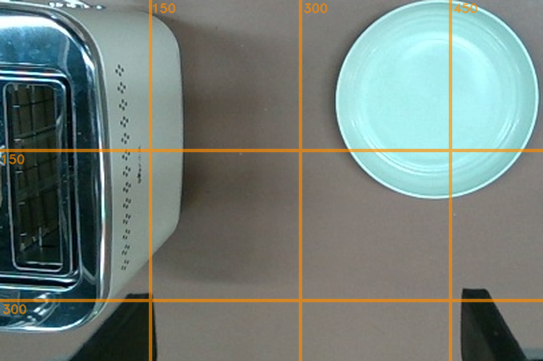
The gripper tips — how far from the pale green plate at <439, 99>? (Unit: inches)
15.2
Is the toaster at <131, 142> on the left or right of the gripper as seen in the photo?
left
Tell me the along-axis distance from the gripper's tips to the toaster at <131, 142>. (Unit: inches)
9.8
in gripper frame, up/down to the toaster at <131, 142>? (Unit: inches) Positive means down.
-0.5
